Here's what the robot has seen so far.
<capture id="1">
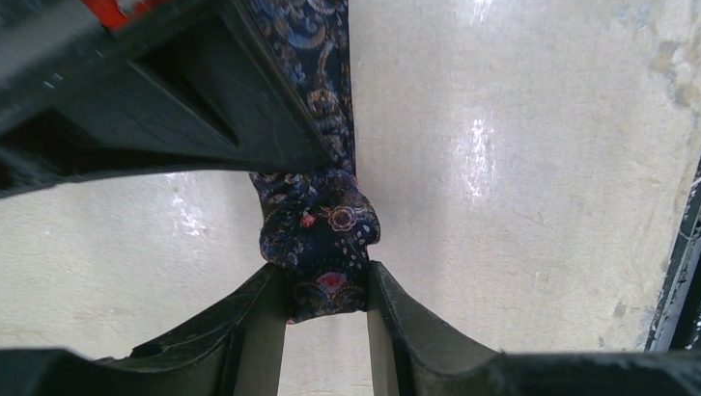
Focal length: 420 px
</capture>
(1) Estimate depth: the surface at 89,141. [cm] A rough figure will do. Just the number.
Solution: 11
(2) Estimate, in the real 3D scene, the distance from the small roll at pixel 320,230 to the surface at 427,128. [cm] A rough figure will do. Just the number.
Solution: 6
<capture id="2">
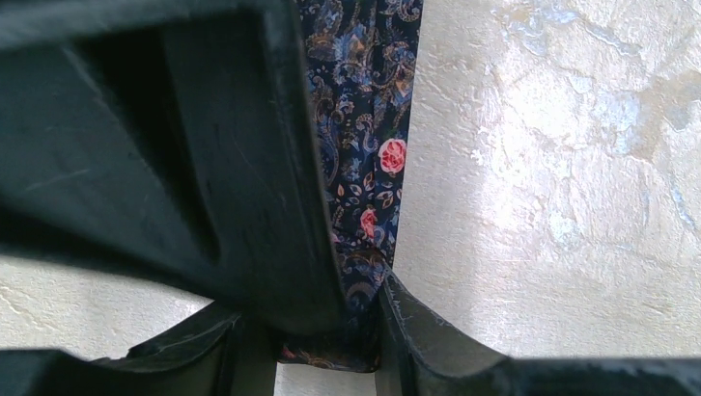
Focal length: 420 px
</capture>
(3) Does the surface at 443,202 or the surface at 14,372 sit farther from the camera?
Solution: surface at 443,202
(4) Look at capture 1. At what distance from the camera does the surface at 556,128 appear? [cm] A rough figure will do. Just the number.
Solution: 17
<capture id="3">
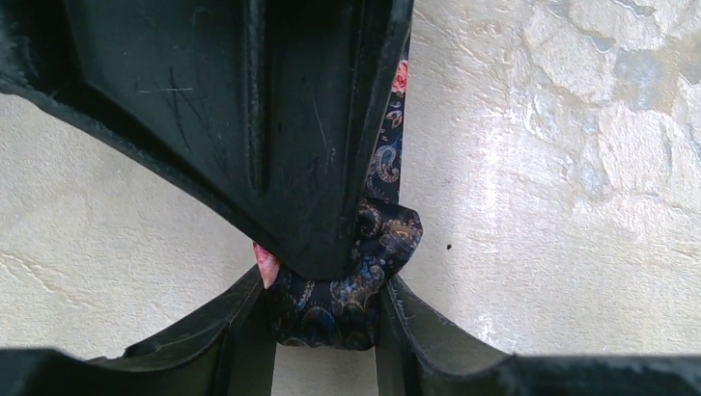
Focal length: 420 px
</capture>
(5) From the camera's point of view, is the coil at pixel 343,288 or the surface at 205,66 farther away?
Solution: coil at pixel 343,288
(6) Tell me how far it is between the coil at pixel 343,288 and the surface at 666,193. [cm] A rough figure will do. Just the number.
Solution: 14
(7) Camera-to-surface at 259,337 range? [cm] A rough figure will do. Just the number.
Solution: 10
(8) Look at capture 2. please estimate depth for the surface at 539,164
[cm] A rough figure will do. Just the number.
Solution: 16
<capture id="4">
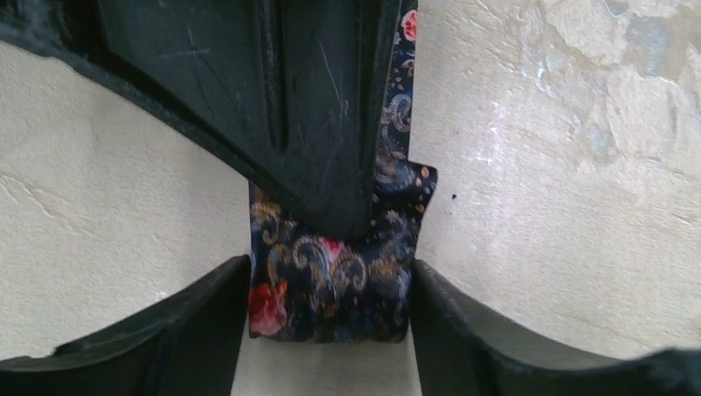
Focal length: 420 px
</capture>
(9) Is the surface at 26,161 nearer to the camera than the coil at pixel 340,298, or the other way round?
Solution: coil at pixel 340,298
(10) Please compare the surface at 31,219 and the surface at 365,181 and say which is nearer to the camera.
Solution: surface at 365,181
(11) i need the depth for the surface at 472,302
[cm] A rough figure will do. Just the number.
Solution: 10
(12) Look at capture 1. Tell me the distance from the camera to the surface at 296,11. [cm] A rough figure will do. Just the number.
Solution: 14
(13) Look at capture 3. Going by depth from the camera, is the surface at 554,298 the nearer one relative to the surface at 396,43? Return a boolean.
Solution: false
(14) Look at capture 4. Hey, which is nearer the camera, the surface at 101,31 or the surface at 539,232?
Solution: surface at 101,31
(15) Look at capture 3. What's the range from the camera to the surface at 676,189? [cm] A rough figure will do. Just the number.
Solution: 16
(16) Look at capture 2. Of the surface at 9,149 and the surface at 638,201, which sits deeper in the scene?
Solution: surface at 638,201
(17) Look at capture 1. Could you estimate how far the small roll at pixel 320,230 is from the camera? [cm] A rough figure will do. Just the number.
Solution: 14
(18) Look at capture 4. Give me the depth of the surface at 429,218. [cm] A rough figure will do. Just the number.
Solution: 16
